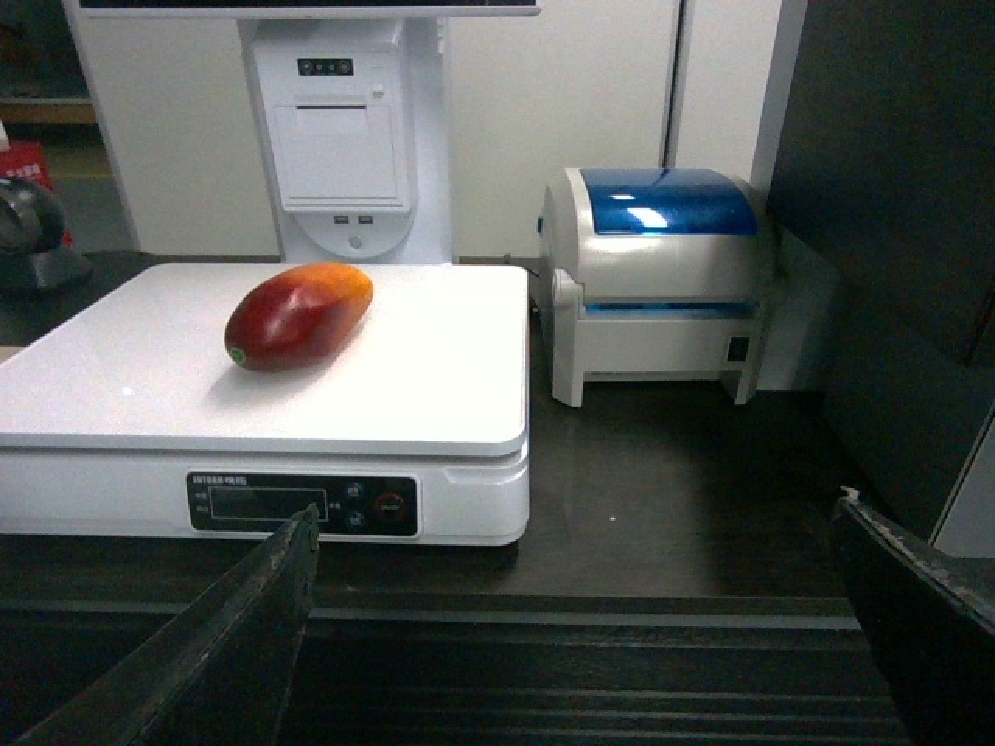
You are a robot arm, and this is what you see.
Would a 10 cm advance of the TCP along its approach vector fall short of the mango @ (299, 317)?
Yep.
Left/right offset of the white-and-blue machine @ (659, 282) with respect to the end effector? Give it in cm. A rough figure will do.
Around 10 cm to the right.
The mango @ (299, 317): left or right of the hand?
The mango @ (299, 317)? left.
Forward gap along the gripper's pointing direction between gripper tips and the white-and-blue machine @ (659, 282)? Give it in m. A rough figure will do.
That'd be 0.38 m.
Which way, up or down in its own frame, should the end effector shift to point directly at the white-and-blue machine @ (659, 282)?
You'd move down.
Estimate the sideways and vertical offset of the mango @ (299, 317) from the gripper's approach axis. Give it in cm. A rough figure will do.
Move 14 cm to the left and 8 cm down.
